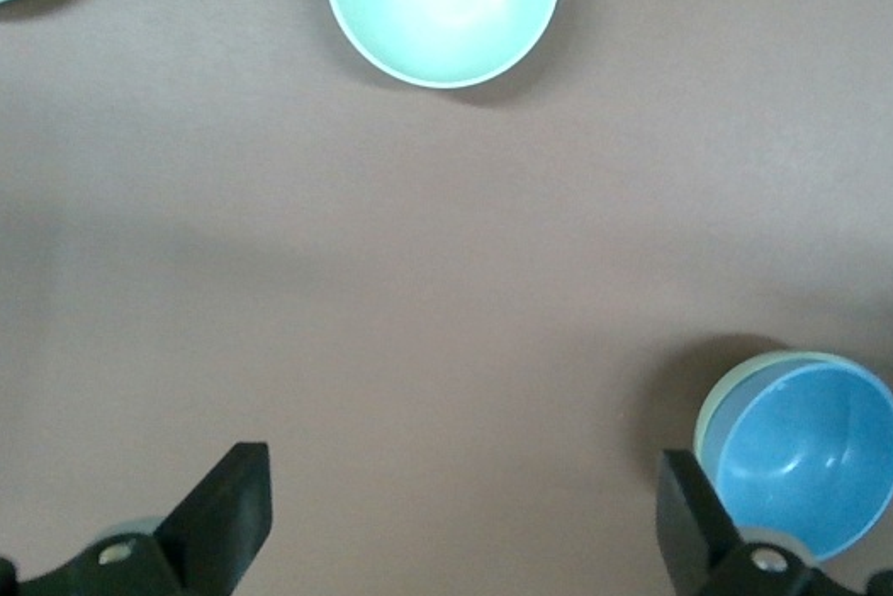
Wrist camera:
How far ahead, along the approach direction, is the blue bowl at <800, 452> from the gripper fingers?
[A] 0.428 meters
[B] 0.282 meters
B
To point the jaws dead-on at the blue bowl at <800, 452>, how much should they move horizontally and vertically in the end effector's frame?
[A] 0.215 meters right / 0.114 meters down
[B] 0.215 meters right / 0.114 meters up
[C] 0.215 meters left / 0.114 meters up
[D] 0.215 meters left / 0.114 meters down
A
